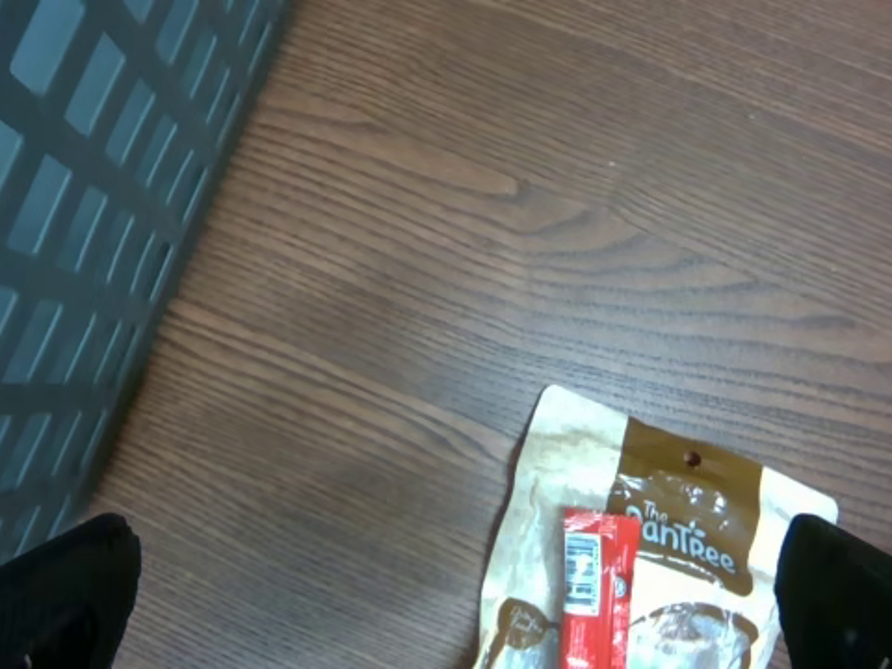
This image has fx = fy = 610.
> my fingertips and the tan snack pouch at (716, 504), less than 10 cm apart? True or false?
false
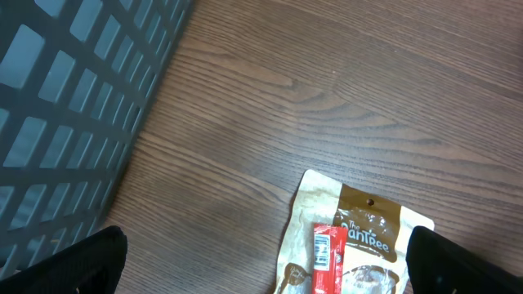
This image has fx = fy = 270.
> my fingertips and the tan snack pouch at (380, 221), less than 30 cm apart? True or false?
true
